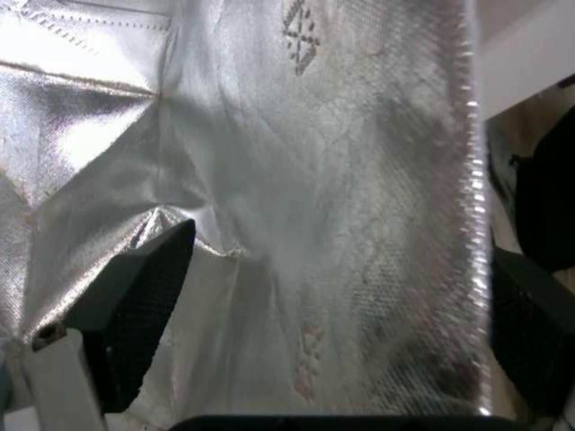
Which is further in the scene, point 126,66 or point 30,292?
point 126,66

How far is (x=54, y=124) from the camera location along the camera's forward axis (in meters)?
0.245

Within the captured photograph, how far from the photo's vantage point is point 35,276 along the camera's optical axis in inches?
8.81

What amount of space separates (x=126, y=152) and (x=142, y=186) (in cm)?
2.8

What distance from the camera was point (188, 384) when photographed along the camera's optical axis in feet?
0.861

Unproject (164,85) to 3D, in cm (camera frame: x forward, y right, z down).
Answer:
(28.0, -11.9, -9.4)

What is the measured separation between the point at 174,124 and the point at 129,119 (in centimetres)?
4.1

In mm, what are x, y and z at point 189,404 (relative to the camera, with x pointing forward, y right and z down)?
(259, -87, 126)

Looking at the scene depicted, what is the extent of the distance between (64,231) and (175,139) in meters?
0.108

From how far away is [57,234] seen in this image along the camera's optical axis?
0.765 feet

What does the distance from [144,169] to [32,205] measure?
0.085 metres

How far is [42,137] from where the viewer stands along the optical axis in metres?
0.241

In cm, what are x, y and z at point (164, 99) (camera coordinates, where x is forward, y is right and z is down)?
(28.2, -12.0, -8.6)

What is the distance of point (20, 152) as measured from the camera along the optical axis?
0.761ft

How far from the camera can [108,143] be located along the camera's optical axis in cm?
26.3

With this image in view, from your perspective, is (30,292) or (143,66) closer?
(30,292)

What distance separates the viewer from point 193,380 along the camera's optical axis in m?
0.264

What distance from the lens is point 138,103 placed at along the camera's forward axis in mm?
277

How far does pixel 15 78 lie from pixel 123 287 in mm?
263

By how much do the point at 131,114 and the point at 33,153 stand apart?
0.079 metres
